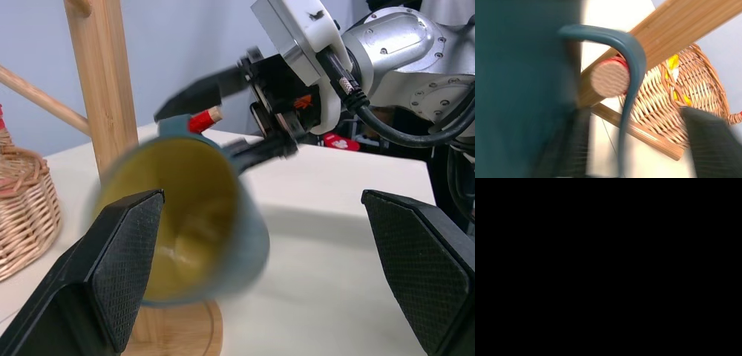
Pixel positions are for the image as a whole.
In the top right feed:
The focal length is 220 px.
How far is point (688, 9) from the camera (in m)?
0.090
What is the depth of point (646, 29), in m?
0.099
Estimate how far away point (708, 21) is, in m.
0.091
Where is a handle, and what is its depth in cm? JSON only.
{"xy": [637, 65], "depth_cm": 7.9}
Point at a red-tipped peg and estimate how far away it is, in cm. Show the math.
Position in the image: (609, 77)
Edges: (590, 84), (628, 71)
Size in pixels = √((628 - 590)² + (84 - 71)²) = 40 px
Physical size ≈ 1.6 cm
Distance = focal length × physical size / size in pixels = 220 × 1.6 / 40 = 8.8 cm
